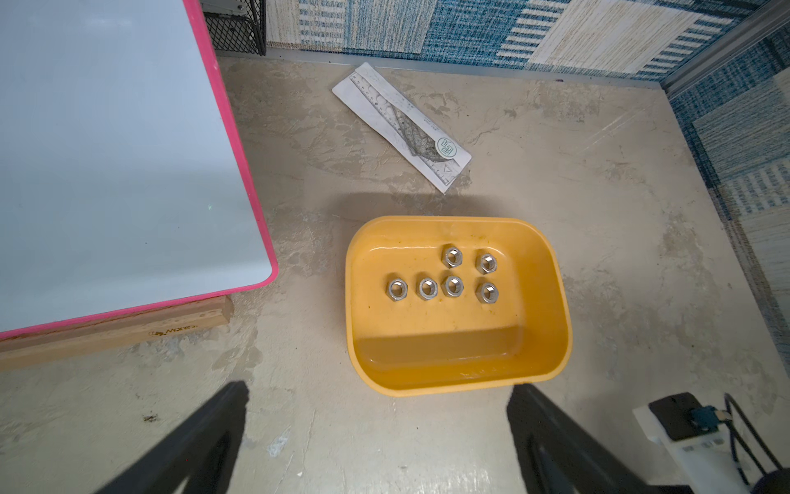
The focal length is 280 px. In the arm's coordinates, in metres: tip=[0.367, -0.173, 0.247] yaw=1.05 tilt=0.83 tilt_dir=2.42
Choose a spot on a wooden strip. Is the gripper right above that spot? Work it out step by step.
Wooden strip: pixel (83, 338)
Going straight down, the gripper lands at: (342, 361)
Error right in the picture ≈ -0.210 m
Error up in the picture ≈ 0.022 m
Picture right, in the arm's axes = (cos(yaw), sin(yaw)) = (cos(1.05), sin(1.05)) = (0.498, 0.867)
Picture up, in the arm's axes = (-sin(yaw), cos(yaw)) = (-0.867, 0.498)
Move = error right × picture right + error up × picture up = -0.210 × (0.498, 0.867) + 0.022 × (-0.867, 0.498) = (-0.124, -0.171) m
Goal = tip + move = (0.367, -0.173) + (-0.124, -0.171) = (0.243, -0.344) m
Length of the move = √((-0.124)² + (-0.171)²) = 0.211 m
Lined up (within 0.02 m)? 0.211 ≥ 0.02, so no
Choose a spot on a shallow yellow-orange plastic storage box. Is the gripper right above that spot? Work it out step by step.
Shallow yellow-orange plastic storage box: pixel (442, 343)
Going straight down, the gripper lands at: (342, 361)
Error right in the picture ≈ 0.117 m
Error up in the picture ≈ 0.017 m
Picture right, in the arm's axes = (cos(yaw), sin(yaw)) = (cos(1.05), sin(1.05)) = (0.498, 0.867)
Picture up, in the arm's axes = (-sin(yaw), cos(yaw)) = (-0.867, 0.498)
Move = error right × picture right + error up × picture up = 0.117 × (0.498, 0.867) + 0.017 × (-0.867, 0.498) = (0.044, 0.110) m
Goal = tip + move = (0.367, -0.173) + (0.044, 0.110) = (0.411, -0.063) m
Length of the move = √(0.044² + 0.110²) = 0.118 m
Lined up (within 0.02 m)? 0.118 ≥ 0.02, so no
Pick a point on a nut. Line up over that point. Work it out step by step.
Nut: pixel (486, 290)
Going straight down, the gripper lands at: (342, 361)
Error right in the picture ≈ 0.181 m
Error up in the picture ≈ 0.077 m
Picture right, in the arm's axes = (cos(yaw), sin(yaw)) = (cos(1.05), sin(1.05)) = (0.498, 0.867)
Picture up, in the arm's axes = (-sin(yaw), cos(yaw)) = (-0.867, 0.498)
Move = error right × picture right + error up × picture up = 0.181 × (0.498, 0.867) + 0.077 × (-0.867, 0.498) = (0.023, 0.195) m
Goal = tip + move = (0.367, -0.173) + (0.023, 0.195) = (0.390, 0.022) m
Length of the move = √(0.023² + 0.195²) = 0.196 m
Lined up before moving (within 0.02 m)? 0.196 ≥ 0.02, so no
